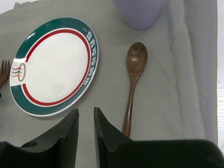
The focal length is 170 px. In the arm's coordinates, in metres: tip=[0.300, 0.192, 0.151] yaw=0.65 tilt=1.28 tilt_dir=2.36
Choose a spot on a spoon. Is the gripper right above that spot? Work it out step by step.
Spoon: pixel (133, 80)
Going straight down, the gripper lands at: (122, 129)
Error right in the picture: about 0.025 m
Error up in the picture: about 0.070 m
Picture right, in the arm's axes = (cos(yaw), sin(yaw)) = (cos(0.65), sin(0.65)) = (0.796, 0.605)
Picture up, in the arm's axes = (-sin(yaw), cos(yaw)) = (-0.605, 0.796)
Move = error right * picture right + error up * picture up = 0.025 * (0.796, 0.605) + 0.070 * (-0.605, 0.796) = (-0.022, 0.071) m
Target = tip + move = (0.300, 0.192) + (-0.022, 0.071) = (0.278, 0.263) m
Length of the move = sqrt((-0.022)^2 + 0.071^2) = 0.074 m
Lined up (within 0.02 m)? 0.074 >= 0.02, so no
